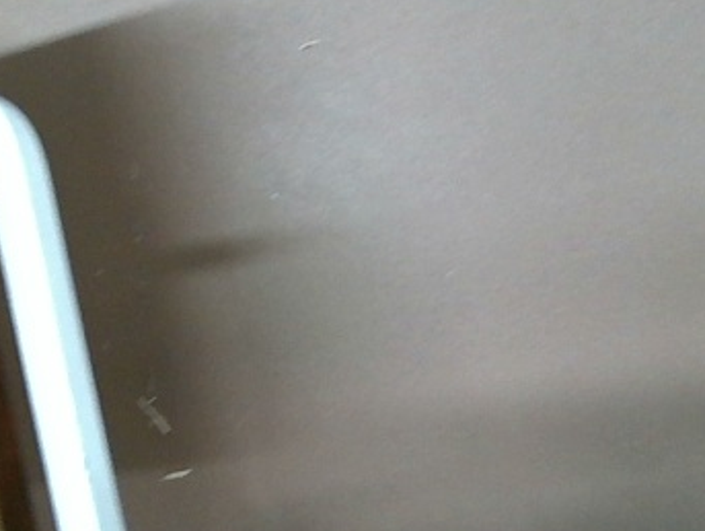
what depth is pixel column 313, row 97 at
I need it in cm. 28.8
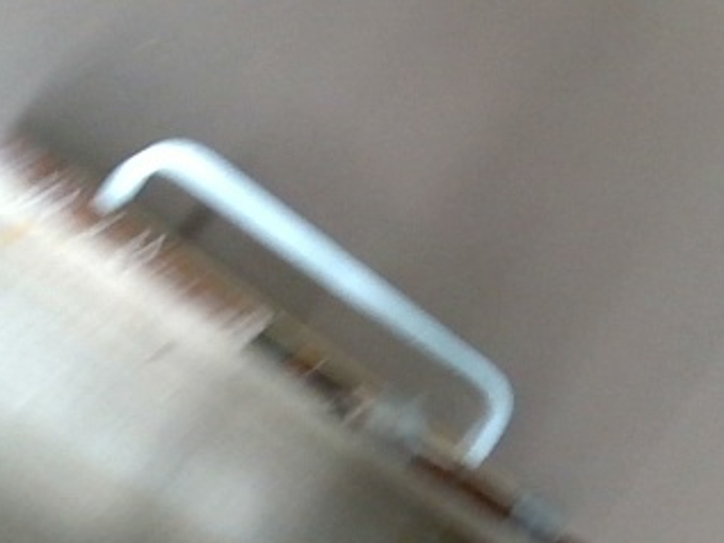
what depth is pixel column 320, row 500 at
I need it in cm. 32.8
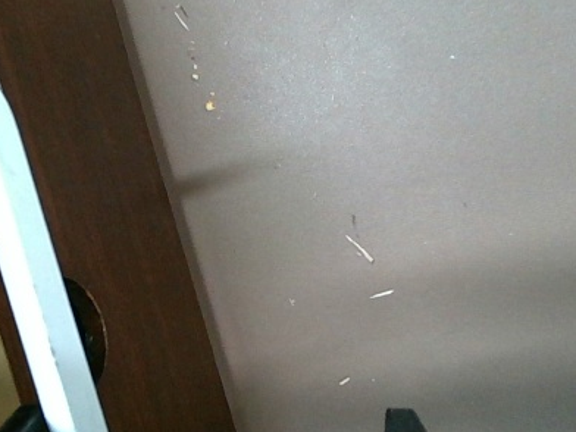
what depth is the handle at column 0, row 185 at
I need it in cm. 12.8
